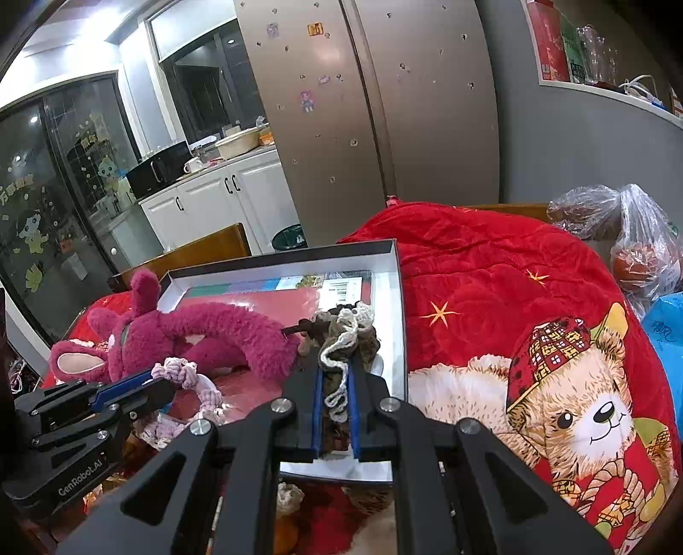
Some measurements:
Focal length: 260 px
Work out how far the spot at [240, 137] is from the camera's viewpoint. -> 135.7 centimetres
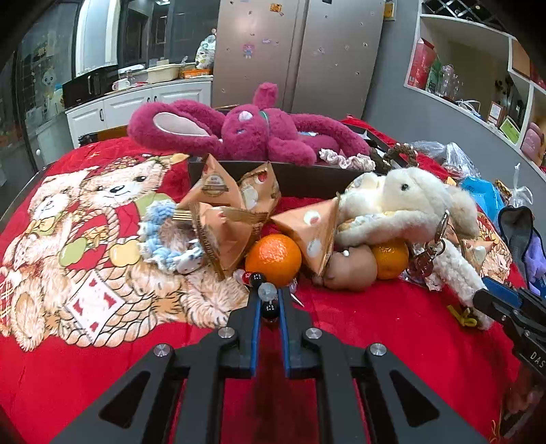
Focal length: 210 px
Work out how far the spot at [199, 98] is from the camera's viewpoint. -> 120.8 centimetres
